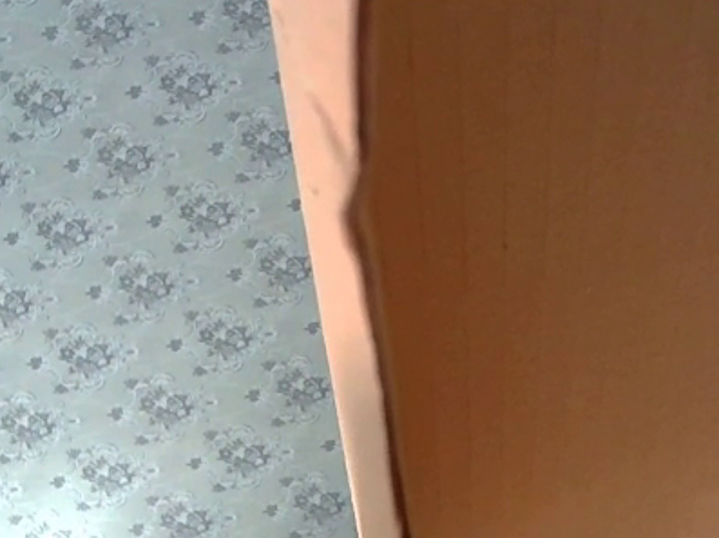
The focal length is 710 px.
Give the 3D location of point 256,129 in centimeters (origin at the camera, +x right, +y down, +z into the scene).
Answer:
(-9.3, -12.6, 66.4)

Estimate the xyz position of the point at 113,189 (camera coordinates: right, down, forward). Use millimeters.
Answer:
(-222, -71, 665)

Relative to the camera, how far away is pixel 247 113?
2.178 feet

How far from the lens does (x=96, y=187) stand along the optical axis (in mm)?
665

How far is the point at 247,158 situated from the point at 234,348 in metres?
0.18

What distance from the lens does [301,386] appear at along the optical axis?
2.207 feet

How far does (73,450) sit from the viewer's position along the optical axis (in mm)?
674

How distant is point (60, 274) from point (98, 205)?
72 millimetres

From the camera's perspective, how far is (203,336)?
2.199ft

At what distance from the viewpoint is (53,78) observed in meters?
0.66

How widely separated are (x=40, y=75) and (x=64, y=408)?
30.2 centimetres

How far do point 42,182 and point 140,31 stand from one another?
16.1cm

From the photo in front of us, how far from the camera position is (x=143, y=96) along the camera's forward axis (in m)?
0.66

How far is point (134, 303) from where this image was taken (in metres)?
0.67

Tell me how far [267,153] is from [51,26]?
0.22 metres

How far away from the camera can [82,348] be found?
26.38 inches

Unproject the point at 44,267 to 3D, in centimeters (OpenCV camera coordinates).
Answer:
(-28.6, -0.1, 66.7)

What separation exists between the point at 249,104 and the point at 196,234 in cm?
12.8
